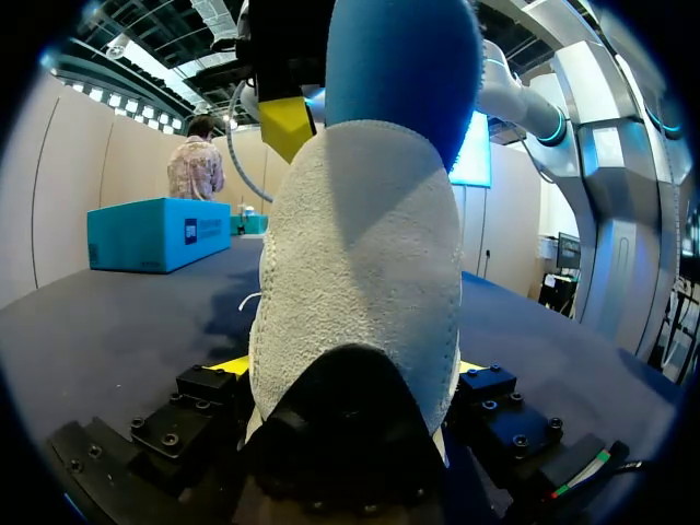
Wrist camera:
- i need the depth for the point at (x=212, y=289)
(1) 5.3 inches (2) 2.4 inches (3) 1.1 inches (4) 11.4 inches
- (4)
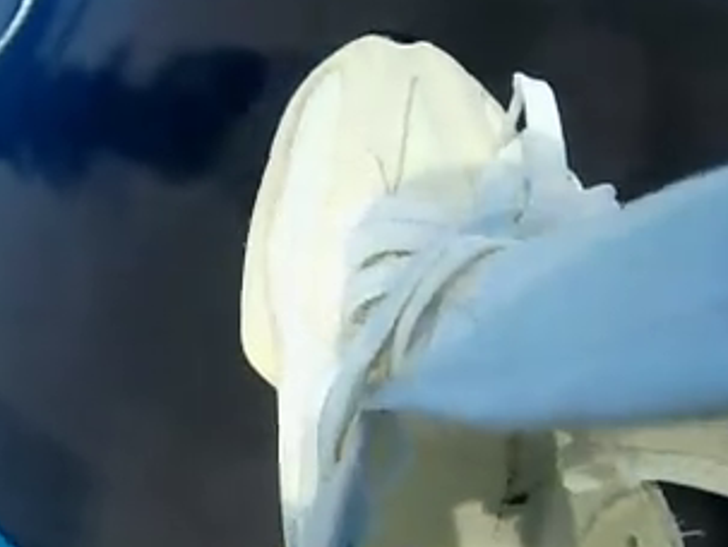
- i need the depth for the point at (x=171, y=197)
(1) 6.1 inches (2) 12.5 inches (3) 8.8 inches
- (2)
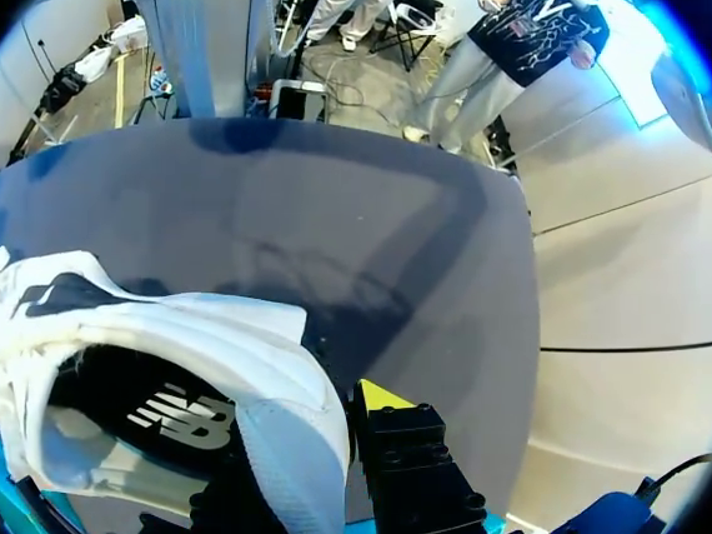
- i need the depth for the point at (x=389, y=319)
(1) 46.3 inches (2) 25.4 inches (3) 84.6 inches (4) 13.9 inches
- (4)
